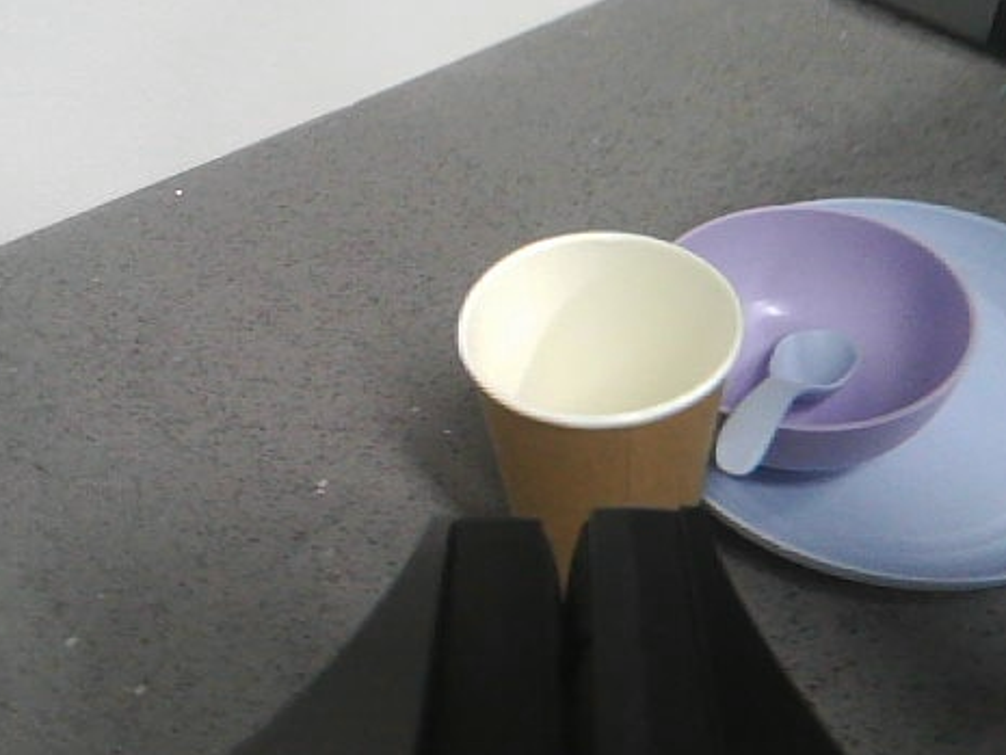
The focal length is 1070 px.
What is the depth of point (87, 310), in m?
0.55
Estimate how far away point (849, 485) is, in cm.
42.4
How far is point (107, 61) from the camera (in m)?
0.57
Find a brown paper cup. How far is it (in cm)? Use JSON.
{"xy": [600, 338], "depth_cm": 38.0}
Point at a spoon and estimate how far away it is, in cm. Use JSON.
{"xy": [812, 360], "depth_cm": 47.4}
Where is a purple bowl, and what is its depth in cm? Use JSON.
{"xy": [808, 269], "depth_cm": 48.6}
